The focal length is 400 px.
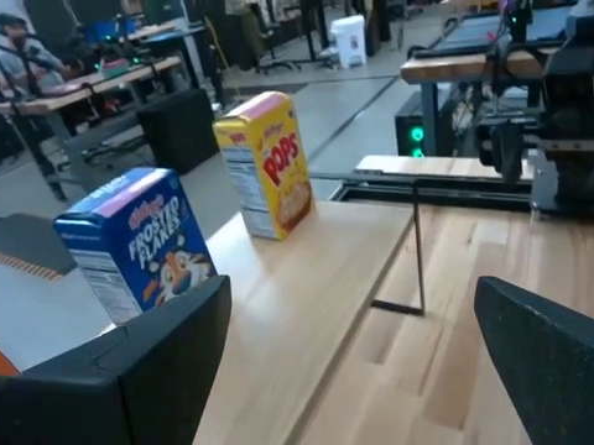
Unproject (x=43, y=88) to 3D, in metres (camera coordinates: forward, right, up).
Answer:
(3.209, -1.954, 1.040)

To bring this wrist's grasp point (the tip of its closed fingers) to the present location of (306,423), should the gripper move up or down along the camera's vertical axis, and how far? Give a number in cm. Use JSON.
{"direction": "down", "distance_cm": 10.1}

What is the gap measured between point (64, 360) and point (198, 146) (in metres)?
3.684

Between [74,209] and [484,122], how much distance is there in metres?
0.405

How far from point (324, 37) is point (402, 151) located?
4.119m

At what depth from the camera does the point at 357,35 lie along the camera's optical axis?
16.981 feet

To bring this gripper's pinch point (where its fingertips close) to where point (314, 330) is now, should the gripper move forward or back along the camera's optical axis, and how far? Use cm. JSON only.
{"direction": "forward", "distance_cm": 17.9}

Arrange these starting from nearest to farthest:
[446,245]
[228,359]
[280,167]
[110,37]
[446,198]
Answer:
[228,359] → [280,167] → [446,245] → [446,198] → [110,37]

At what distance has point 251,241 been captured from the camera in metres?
0.409

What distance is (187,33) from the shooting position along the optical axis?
12.182ft

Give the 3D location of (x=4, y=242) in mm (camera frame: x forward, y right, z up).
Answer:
(3008, -2113, -149)

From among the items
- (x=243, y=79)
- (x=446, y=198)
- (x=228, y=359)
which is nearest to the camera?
(x=228, y=359)

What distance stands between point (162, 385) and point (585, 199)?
25.44 inches

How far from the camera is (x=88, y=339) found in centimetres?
191.6

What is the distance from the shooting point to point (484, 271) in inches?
19.98

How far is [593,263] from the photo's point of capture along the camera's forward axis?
473mm

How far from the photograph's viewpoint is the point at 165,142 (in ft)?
11.087

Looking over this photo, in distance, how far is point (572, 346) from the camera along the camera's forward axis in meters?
0.068

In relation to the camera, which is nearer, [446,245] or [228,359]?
[228,359]

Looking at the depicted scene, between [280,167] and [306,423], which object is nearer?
[306,423]

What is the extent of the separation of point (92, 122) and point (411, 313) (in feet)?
11.674

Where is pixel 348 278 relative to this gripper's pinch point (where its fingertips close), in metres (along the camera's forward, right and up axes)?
(0.220, 0.026, -0.027)

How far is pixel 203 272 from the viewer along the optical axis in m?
0.311

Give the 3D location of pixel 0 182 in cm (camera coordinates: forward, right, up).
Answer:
(428.3, -304.1, 41.3)

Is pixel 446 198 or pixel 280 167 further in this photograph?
pixel 446 198

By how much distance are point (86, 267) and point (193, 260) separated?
0.070m

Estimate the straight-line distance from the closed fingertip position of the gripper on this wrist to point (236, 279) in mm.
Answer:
263
